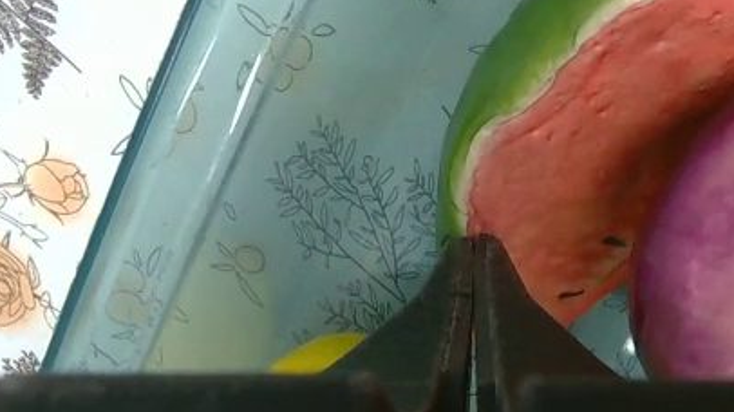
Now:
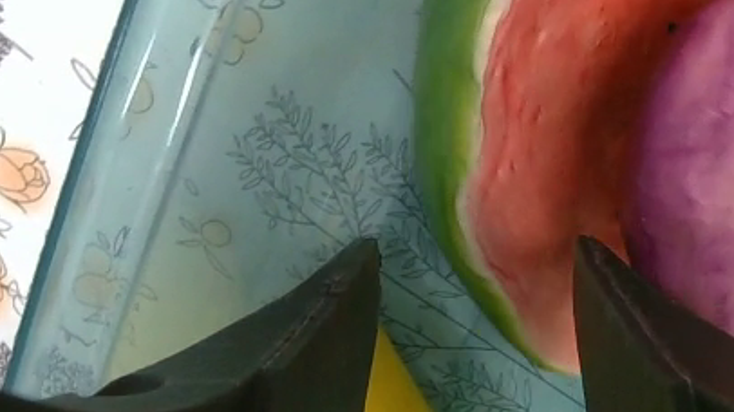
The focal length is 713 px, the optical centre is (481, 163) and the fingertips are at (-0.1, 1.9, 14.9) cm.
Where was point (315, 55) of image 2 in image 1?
[364, 86]
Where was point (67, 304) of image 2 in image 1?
[100, 320]
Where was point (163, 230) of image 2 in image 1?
[202, 253]
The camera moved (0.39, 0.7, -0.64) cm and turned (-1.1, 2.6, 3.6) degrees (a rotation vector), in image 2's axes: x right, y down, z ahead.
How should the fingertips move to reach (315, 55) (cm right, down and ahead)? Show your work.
In image 1: (364, 86)
Lens distortion: small
Without the rotation = (364, 86) rotated by (1.1, -2.6, -3.6) degrees = (325, 80)
Disparity in y = 80 - 55 = 25 px
Pixels from centre = 80 - 163 = -83 px
Depth = (focal length · move down - pixels from centre · move ahead) / disparity = (713 · 0.7 - (-83) · (-0.64)) / 25 = (499.1 - 53.12) / 25 = 445.98 / 25 = 17.8 cm
Right of the camera = (x - centre x) · depth / focal length = (315 - 481) · 17.8 / 713 = -4.1 cm
Down from the camera = (y - centre y) · depth / focal length = (55 - 163) · 17.8 / 713 = -2.7 cm
Offset = (right, down, depth) - fingertips = (-4.1, -2.7, 17.8) - (-0.1, 1.9, 14.9) = (-4.0, -4.6, 2.9) cm
Between the fingers? no
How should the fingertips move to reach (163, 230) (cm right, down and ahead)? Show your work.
In image 1: (202, 253)
Lens distortion: small
Without the rotation = (202, 253) rotated by (1.1, -2.6, -3.6) degrees = (171, 259)
Disparity in y = 259 - 230 = 29 px
Pixels from centre = 259 - 163 = 96 px
Depth = (focal length · move down - pixels from centre · move ahead) / disparity = (713 · 0.7 - 96 · (-0.64)) / 29 = (499.1 - (-61.44)) / 29 = 560.54 / 29 = 19.3 cm
Right of the camera = (x - centre x) · depth / focal length = (163 - 481) · 19.3 / 713 = -8.6 cm
Down from the camera = (y - centre y) · depth / focal length = (230 - 163) · 19.3 / 713 = 1.8 cm
Offset = (right, down, depth) - fingertips = (-8.6, 1.8, 19.3) - (-0.1, 1.9, 14.9) = (-8.5, -0.1, 4.4) cm
Between the fingers? no
